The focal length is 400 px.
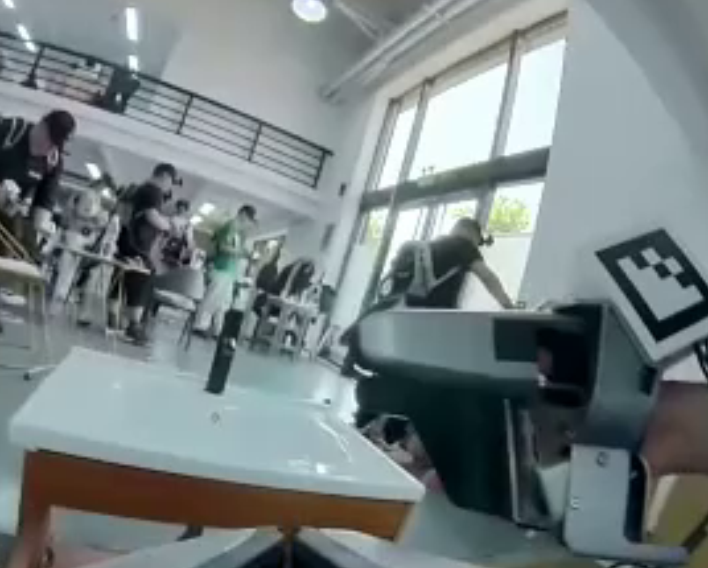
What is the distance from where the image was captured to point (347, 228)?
611.4 cm

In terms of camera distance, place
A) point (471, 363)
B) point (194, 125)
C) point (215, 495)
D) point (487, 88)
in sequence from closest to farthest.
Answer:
point (471, 363) < point (215, 495) < point (487, 88) < point (194, 125)

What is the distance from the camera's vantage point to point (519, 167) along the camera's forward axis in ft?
12.26

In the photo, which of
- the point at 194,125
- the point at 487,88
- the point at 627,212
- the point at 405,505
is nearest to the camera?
the point at 405,505

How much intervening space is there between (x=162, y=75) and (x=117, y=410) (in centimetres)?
660.5

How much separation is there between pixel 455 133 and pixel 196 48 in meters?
4.10

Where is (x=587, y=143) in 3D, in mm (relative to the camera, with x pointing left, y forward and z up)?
(-1789, 2890, 1078)

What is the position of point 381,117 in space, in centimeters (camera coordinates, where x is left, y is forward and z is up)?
(-48.0, 625.9, 263.8)

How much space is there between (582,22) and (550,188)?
1603mm

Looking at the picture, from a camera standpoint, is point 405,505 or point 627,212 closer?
point 405,505

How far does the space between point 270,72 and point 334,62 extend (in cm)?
110.3

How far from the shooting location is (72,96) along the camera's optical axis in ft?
15.98

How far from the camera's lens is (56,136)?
178.4 centimetres

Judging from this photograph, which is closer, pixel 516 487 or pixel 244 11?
pixel 516 487

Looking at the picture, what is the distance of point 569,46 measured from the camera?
3.20 metres

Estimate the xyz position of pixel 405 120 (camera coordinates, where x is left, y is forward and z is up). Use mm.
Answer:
(-809, 5960, 2464)

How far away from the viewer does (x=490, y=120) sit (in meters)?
4.41

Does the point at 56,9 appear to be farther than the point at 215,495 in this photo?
Yes

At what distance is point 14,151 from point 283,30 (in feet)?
18.10

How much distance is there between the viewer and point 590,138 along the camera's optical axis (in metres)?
2.88

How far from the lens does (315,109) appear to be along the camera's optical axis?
6419mm

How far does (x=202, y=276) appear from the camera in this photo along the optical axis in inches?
132.28

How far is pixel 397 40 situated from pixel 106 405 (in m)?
5.96
